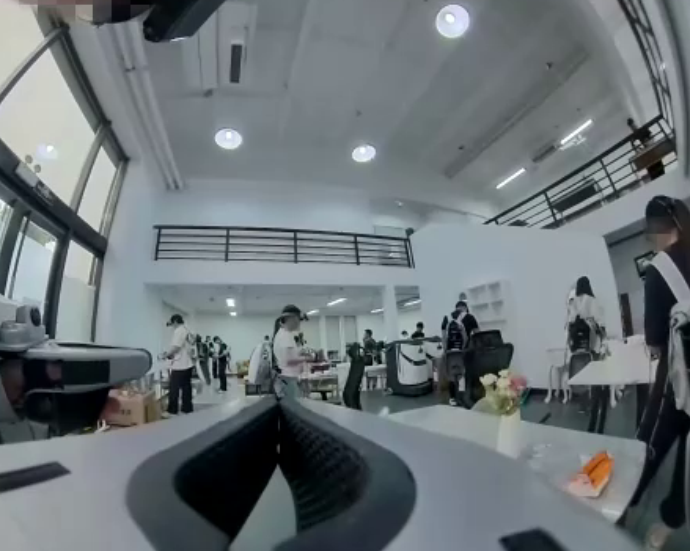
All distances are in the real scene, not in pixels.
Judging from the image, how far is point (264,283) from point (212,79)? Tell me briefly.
Best guess: 12.5 ft.
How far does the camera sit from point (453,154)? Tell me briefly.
21.5 ft.
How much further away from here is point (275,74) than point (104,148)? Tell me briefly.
By about 4.1 ft.
